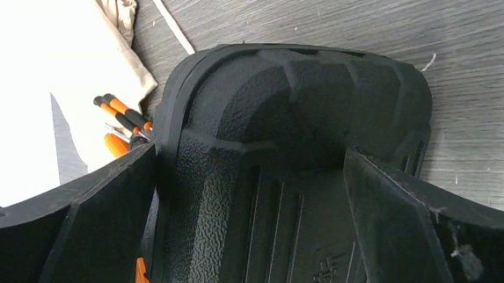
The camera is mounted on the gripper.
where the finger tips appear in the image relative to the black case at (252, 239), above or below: Above.
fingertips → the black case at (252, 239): 40 mm.
